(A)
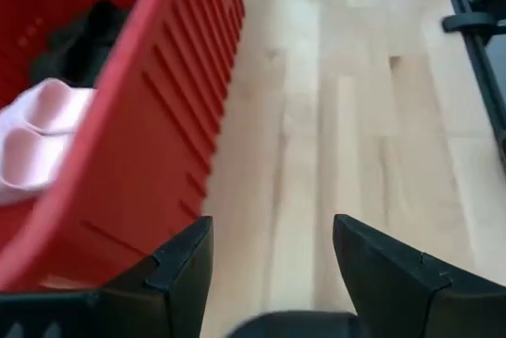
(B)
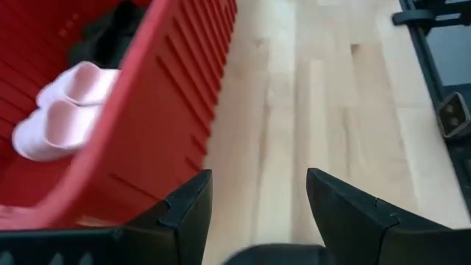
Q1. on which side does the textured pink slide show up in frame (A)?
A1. Left.

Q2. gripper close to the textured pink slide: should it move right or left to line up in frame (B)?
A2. Left.

